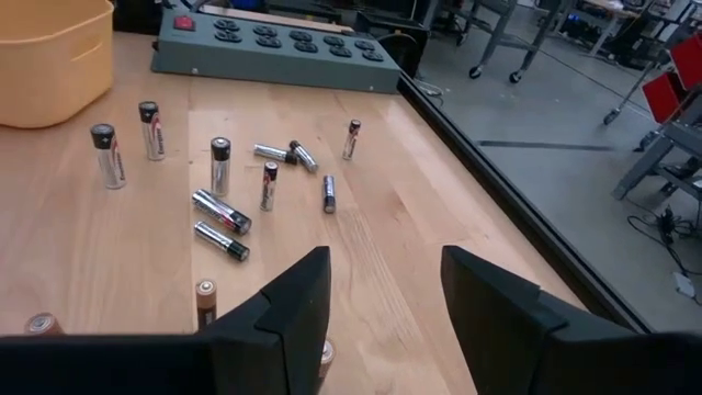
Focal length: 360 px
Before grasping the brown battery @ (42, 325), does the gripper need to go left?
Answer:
yes
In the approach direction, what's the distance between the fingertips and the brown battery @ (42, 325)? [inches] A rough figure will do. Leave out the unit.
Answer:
1
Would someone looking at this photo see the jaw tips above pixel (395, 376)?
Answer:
yes
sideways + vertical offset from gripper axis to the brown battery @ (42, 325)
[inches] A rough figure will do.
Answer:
left by 6, then down by 2
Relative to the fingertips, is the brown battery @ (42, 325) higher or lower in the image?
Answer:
lower
